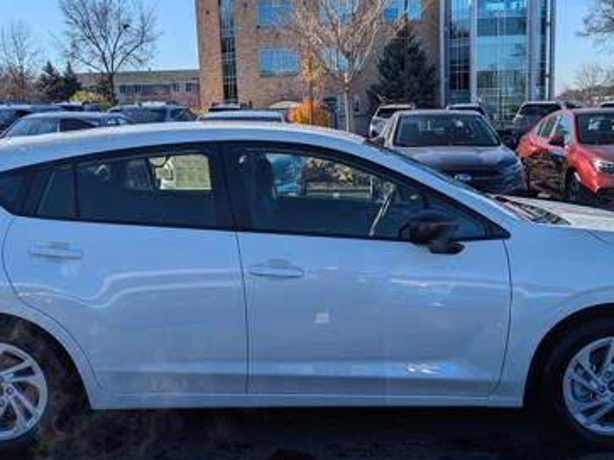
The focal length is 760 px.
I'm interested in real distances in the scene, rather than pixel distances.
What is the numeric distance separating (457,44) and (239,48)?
15293 mm

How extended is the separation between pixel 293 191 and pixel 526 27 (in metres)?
49.2

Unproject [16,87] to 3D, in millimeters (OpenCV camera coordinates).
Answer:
(-21475, -10546, 56821)

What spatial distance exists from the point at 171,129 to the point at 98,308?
39.3 inches

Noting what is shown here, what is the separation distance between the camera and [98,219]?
365 cm

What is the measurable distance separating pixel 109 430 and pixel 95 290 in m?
0.91

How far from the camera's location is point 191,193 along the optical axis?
3694mm

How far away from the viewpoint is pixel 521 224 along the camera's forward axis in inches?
143

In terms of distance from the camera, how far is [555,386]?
11.9 feet

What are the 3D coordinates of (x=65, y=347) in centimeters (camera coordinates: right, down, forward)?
(-115, 56, 362)

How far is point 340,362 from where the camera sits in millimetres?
3615

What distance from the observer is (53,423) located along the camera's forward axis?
3.79 metres

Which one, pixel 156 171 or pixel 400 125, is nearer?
pixel 156 171

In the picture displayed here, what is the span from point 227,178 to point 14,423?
1.62 m

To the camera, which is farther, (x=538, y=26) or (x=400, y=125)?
(x=538, y=26)

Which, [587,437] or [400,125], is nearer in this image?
[587,437]

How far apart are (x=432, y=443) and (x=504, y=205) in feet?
4.27

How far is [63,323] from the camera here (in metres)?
3.59

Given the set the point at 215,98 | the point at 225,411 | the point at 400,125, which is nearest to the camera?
the point at 225,411

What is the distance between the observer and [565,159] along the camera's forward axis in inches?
430

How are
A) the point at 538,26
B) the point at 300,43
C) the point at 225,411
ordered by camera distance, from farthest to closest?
the point at 538,26
the point at 300,43
the point at 225,411

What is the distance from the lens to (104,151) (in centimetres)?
376

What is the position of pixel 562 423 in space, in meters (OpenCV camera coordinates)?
(1.26, 0.96, 3.70)
